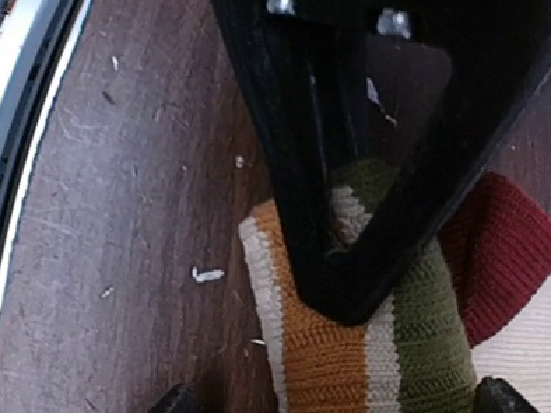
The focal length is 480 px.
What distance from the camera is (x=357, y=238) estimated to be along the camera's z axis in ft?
0.287

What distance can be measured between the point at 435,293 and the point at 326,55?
54 mm

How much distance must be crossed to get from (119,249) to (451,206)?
0.270 feet

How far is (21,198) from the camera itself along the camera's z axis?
0.380 feet

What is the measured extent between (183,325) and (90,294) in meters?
0.025

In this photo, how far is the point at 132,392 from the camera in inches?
4.38

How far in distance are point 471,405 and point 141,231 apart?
89 mm

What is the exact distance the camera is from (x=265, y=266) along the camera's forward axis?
108mm

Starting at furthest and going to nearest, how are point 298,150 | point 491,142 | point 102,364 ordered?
point 102,364 > point 298,150 > point 491,142

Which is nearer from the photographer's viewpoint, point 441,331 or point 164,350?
point 441,331

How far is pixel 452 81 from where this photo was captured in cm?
6.1

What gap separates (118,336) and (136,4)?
96 millimetres

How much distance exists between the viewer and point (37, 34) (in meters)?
0.126

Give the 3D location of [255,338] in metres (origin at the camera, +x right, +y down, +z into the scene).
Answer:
(-0.006, 0.034, 0.120)

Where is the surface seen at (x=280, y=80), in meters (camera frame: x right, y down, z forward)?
(0.001, -0.023, 0.084)

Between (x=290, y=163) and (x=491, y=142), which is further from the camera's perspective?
(x=290, y=163)

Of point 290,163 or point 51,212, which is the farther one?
point 51,212

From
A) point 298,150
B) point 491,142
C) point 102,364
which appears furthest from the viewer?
point 102,364

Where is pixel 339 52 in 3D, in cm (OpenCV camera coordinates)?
(1.3, -3.3, 9.8)

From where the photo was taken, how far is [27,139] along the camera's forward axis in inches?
4.72

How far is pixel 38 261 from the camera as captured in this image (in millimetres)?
113

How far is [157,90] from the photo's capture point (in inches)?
5.08
